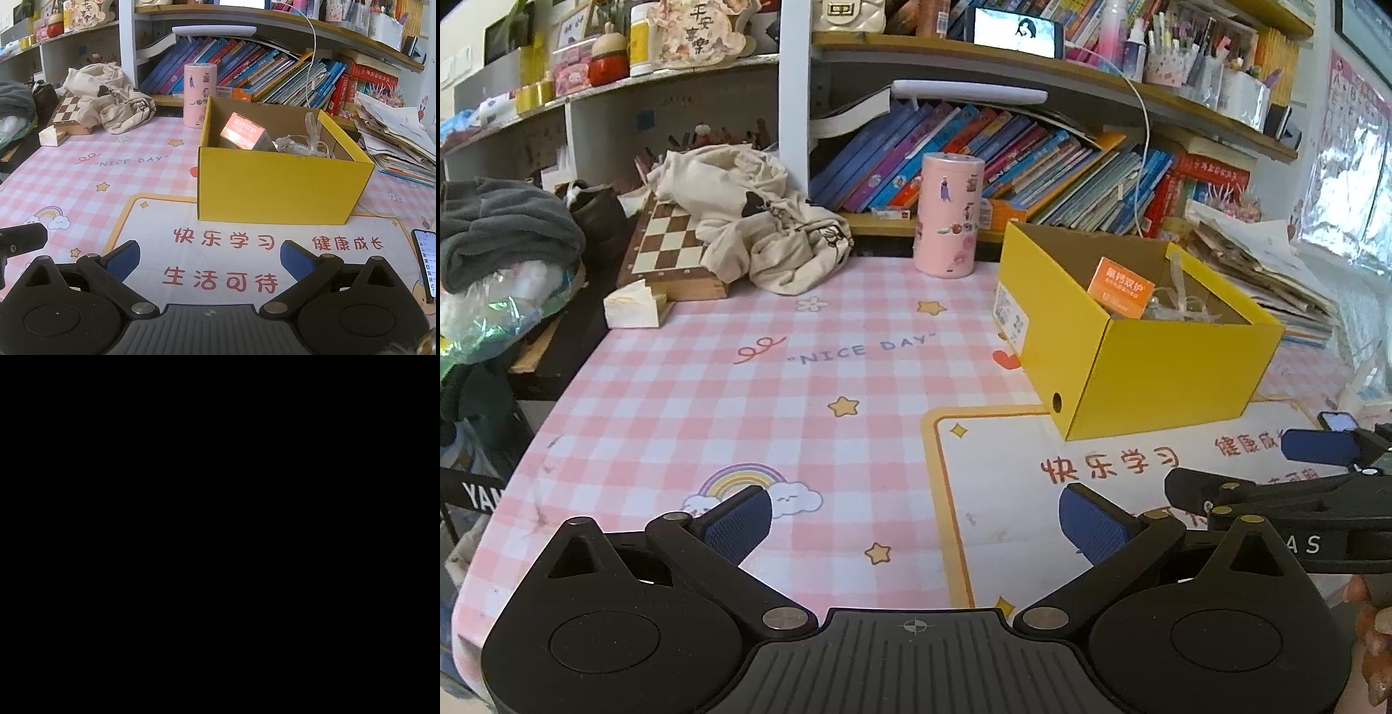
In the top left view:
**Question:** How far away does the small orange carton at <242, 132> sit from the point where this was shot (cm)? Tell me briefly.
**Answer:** Its depth is about 30.9cm.

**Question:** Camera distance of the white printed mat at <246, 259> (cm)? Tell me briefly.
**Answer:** 27.6cm from the camera.

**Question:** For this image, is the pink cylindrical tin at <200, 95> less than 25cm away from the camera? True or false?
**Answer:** False

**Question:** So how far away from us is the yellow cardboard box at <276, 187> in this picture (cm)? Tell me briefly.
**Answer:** 28.0cm.

